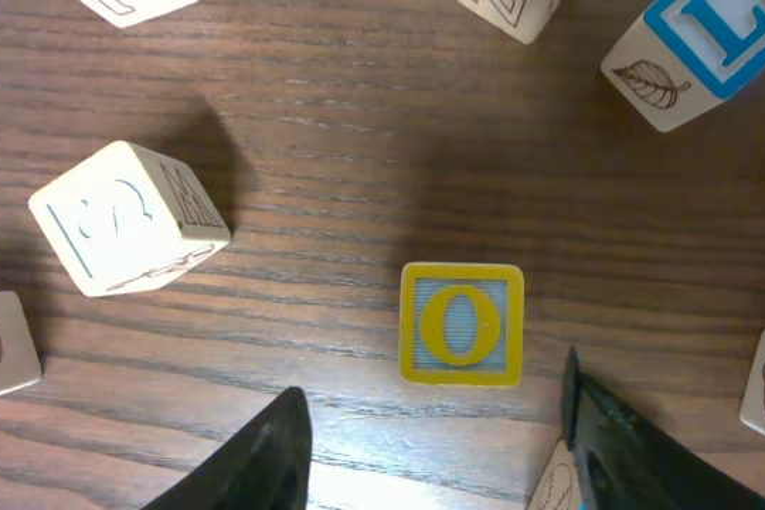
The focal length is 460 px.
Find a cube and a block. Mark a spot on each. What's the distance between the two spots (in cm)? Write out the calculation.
Cube: at (9, 359), depth ≈ 13.4 cm
Block: at (125, 213), depth ≈ 11.4 cm
Gap in the image plane ≈ 6.3 cm
Depth gap = 13.4 − 11.4 = 2.0 cm
Straight-line distance = √(gap in the image plane² + depth gap²) = √(6.3² + 2.0²) = 6.6 cm
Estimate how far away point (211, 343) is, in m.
0.14
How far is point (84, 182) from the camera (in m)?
0.11
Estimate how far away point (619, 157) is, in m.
0.14
